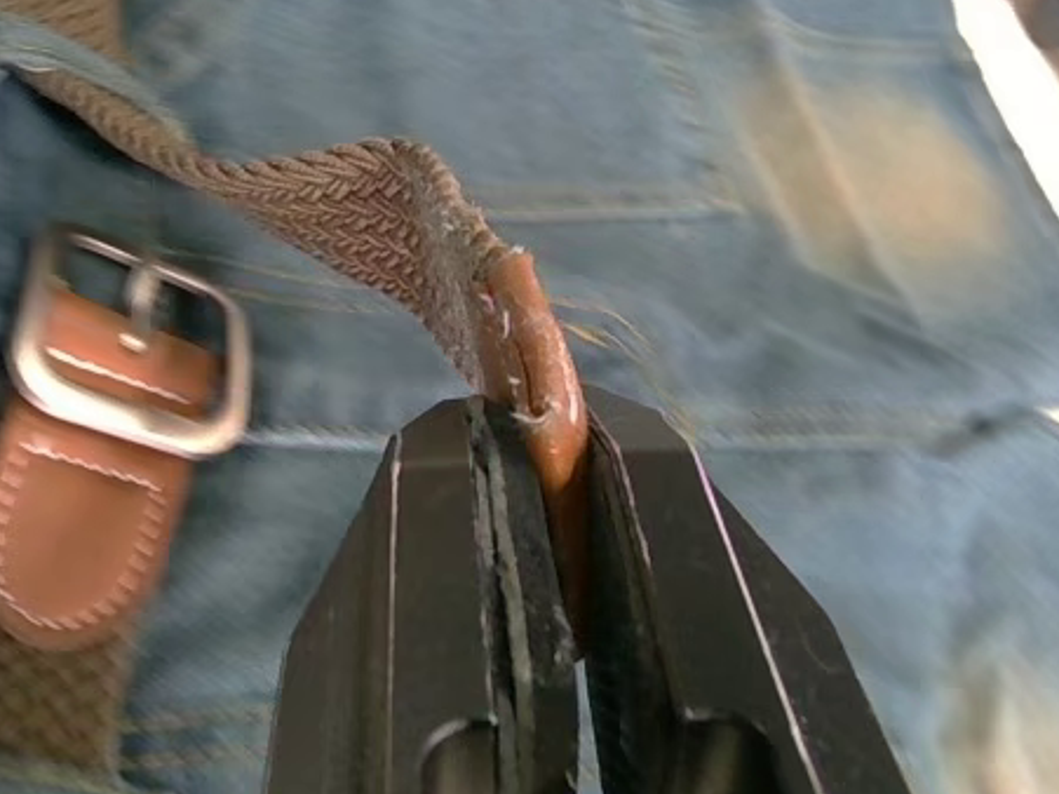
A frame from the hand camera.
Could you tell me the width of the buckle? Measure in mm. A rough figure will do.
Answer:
43 mm
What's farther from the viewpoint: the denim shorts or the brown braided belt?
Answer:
the denim shorts
